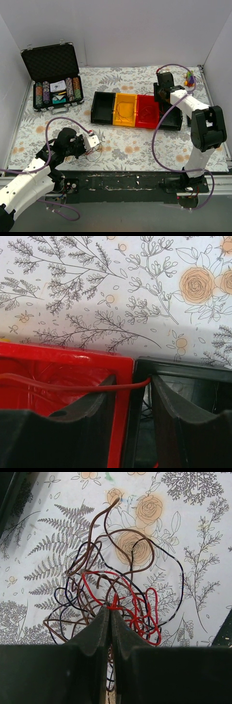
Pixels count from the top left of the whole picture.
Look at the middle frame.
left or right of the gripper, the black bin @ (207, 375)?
right

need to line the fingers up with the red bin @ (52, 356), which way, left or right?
left

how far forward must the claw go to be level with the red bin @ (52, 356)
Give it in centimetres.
0.7

